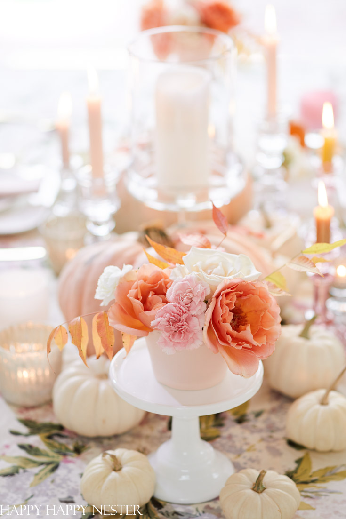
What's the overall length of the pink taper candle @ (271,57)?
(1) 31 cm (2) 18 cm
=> 2
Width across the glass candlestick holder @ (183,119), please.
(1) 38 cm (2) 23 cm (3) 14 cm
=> 3
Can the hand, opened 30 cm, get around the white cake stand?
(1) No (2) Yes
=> 2
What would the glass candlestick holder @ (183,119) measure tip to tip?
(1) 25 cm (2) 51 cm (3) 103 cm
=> 1
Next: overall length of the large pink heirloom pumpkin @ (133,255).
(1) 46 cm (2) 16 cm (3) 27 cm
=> 3
